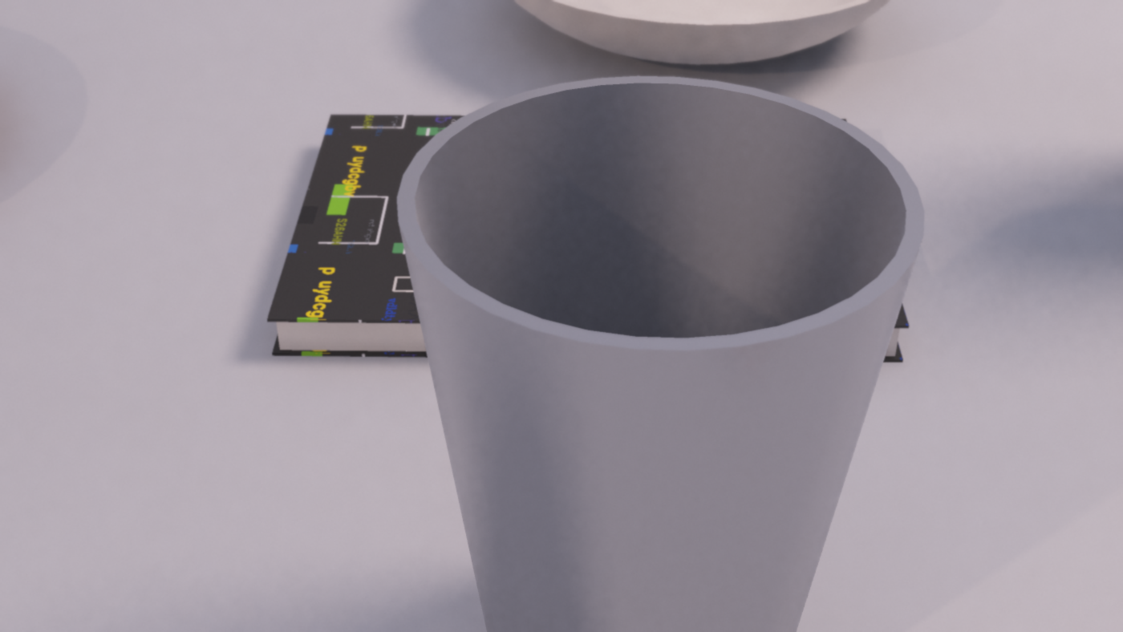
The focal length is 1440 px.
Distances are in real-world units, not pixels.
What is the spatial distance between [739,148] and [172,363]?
0.186 meters

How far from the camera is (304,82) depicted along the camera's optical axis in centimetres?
53.1

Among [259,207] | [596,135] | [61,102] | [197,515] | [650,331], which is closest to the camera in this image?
[596,135]

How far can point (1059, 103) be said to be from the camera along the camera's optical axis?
0.517 m

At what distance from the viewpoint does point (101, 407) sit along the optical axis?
0.377 meters

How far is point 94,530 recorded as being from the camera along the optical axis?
1.116 ft

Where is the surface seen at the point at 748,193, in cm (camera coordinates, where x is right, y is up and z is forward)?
(3.7, 2.4, 28.2)

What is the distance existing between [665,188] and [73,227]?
237 mm

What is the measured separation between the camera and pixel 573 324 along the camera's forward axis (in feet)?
0.982

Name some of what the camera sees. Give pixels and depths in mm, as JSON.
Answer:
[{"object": "cup", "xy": [652, 427], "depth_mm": 219}]

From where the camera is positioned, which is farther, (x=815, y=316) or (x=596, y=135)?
(x=596, y=135)

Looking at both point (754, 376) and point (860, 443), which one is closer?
point (754, 376)

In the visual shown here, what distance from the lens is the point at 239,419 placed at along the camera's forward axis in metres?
0.374

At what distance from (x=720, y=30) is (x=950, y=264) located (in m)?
0.117

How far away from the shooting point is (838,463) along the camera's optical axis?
24.6 centimetres

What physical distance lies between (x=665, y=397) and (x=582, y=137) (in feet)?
0.268

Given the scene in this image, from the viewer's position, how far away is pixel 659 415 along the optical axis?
8.54 inches

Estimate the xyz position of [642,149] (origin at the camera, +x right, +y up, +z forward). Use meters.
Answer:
(0.016, 0.033, 0.284)
